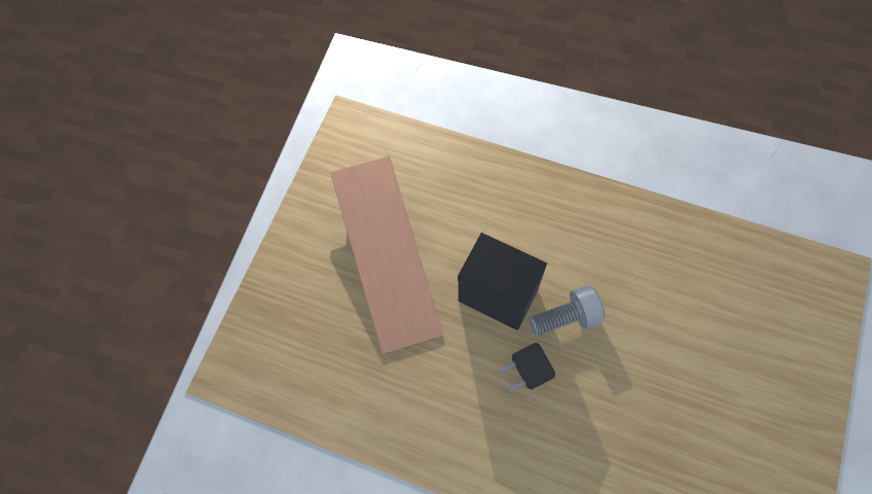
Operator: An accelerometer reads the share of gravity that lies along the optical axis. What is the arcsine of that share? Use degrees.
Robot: 68
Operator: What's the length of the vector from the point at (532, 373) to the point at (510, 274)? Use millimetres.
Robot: 99
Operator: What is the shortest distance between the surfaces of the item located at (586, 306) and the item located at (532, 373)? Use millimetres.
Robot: 6
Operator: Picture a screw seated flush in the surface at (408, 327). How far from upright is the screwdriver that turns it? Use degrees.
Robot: 14
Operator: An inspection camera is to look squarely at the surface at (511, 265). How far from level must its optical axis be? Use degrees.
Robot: 90
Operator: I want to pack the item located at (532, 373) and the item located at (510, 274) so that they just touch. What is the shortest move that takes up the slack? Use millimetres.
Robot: 19
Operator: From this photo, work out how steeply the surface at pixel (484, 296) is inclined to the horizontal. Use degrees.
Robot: 90
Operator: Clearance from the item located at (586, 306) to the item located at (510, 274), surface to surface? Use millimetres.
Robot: 4
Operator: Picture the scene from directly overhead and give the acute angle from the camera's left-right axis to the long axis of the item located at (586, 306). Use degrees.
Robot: 20
